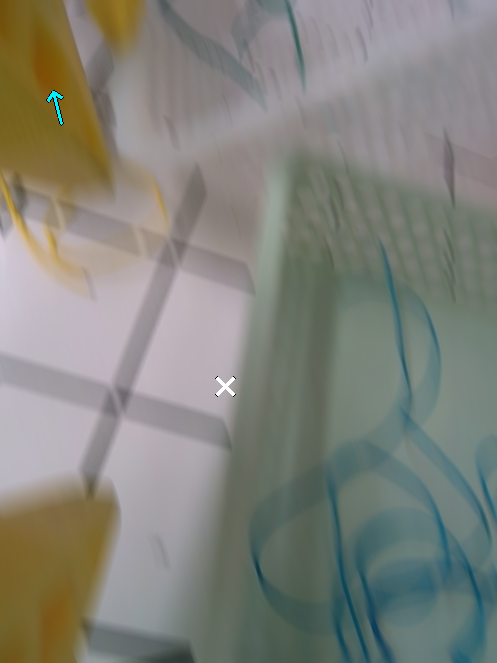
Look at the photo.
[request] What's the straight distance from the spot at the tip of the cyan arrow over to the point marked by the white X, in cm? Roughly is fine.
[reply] approx. 18 centimetres
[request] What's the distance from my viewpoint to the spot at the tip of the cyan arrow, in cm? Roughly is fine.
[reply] approx. 7 centimetres
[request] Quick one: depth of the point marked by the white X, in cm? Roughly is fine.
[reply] approx. 23 centimetres
